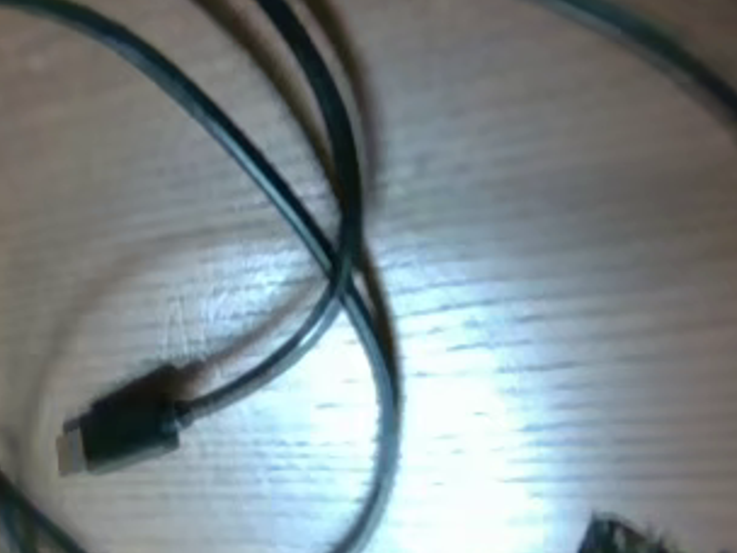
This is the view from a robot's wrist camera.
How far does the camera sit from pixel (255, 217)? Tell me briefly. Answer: The camera sees pixel (255, 217) at a depth of 168 millimeters.
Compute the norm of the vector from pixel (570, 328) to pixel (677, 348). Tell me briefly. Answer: The straight-line distance between pixel (570, 328) and pixel (677, 348) is 21 millimeters.
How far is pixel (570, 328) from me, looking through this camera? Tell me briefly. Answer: The z-distance from the camera to pixel (570, 328) is 172 millimeters.
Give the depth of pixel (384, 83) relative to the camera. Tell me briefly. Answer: Measured from the camera, pixel (384, 83) is 155 millimeters away.
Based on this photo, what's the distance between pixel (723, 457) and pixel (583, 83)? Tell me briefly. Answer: The actual distance between pixel (723, 457) and pixel (583, 83) is close to 86 millimeters.
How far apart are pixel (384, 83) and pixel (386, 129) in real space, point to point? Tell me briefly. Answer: Pixel (384, 83) and pixel (386, 129) sit about 9 millimeters from each other.
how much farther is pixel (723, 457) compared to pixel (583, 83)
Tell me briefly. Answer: With pixel (583, 83) set to zero depth, pixel (723, 457) sits at 28 millimeters.
